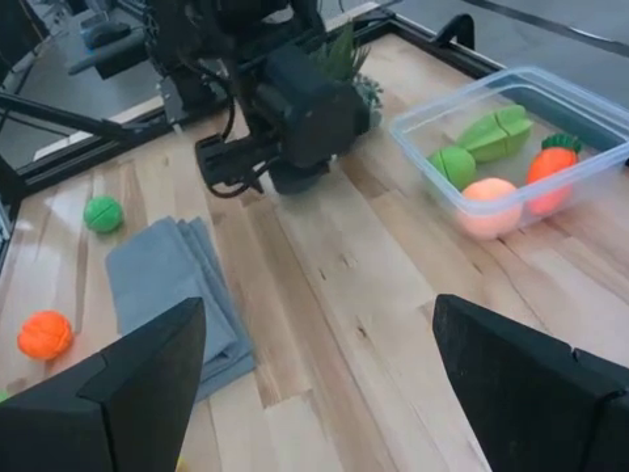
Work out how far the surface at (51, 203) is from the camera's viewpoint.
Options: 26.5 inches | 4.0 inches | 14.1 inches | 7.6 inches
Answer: 26.5 inches
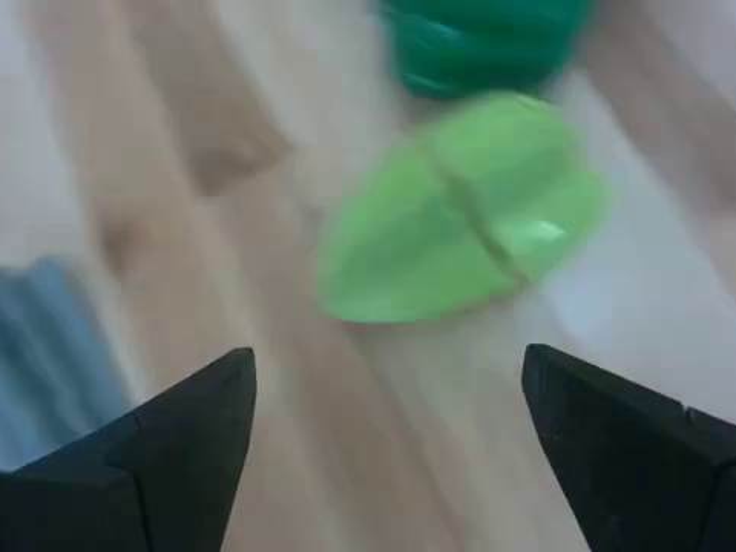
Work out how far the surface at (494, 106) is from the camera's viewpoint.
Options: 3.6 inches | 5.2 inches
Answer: 5.2 inches
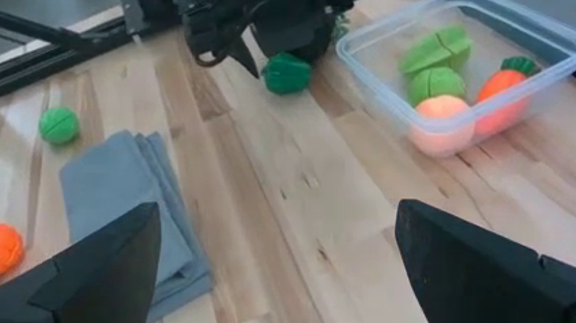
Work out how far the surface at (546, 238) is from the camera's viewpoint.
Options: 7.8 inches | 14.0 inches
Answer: 14.0 inches
